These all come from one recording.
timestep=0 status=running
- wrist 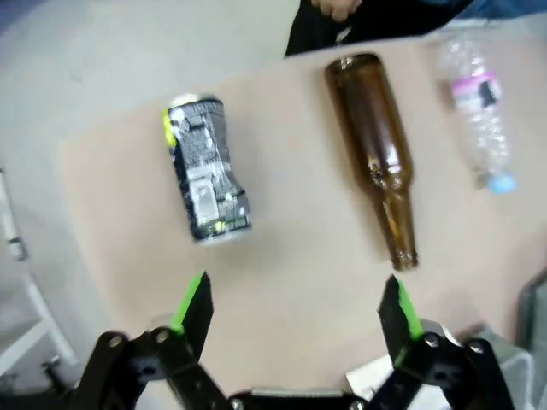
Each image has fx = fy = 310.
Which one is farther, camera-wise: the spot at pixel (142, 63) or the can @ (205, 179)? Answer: spot at pixel (142, 63)
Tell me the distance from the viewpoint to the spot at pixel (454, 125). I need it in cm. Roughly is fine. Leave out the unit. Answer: 29
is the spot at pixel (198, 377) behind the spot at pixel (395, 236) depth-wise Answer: Nope.
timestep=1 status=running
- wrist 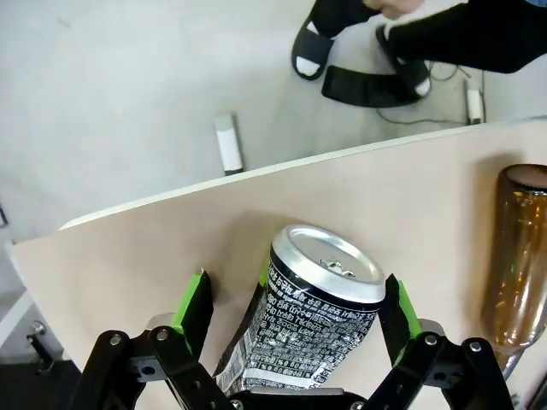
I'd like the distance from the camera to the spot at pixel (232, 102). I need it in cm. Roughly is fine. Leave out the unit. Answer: 92
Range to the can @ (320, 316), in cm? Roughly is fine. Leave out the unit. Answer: 10
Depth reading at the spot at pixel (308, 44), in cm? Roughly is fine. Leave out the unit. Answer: 81
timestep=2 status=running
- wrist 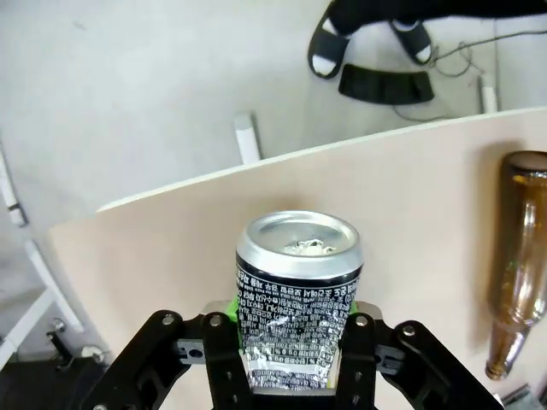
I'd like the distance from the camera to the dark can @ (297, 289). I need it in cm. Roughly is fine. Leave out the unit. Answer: 10
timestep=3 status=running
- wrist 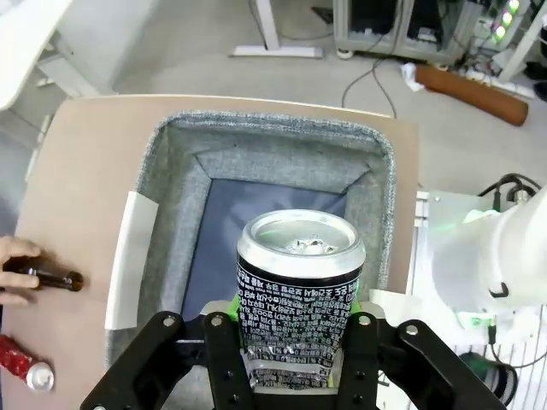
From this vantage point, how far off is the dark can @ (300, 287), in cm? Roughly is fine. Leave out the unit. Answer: 10
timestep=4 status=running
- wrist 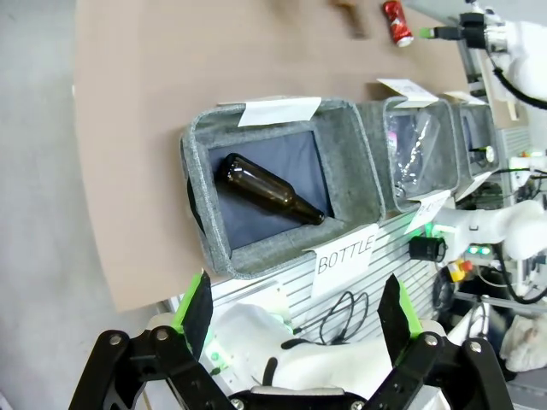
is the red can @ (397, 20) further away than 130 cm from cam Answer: Nope.
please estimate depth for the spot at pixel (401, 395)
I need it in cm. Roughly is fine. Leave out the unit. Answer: 7
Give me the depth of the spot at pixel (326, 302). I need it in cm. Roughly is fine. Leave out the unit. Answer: 76
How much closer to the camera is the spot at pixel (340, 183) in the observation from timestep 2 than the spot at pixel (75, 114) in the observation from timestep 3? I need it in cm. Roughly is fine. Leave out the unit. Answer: 28
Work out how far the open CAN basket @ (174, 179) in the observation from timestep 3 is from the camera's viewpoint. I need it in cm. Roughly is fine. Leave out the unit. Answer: 32
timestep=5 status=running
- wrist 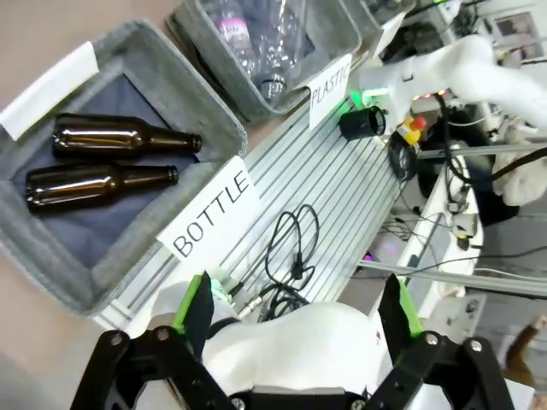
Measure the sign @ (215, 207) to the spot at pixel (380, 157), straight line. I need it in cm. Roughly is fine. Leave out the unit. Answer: 73
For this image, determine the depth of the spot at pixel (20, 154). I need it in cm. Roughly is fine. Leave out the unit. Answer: 28
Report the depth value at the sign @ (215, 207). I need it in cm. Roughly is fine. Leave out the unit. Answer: 35
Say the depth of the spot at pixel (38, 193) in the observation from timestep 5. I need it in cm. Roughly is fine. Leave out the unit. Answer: 27
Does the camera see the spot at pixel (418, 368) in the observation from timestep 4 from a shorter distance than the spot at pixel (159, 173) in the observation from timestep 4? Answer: Yep.
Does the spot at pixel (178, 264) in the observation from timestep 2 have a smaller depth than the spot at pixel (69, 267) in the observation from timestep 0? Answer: Yep.
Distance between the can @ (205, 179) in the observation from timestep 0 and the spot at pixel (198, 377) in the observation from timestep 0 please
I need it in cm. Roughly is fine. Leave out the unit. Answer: 17
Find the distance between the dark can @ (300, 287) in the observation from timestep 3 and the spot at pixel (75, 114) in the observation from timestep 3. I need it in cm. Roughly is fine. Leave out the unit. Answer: 53
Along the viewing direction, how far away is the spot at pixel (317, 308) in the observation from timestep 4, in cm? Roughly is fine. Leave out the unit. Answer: 74
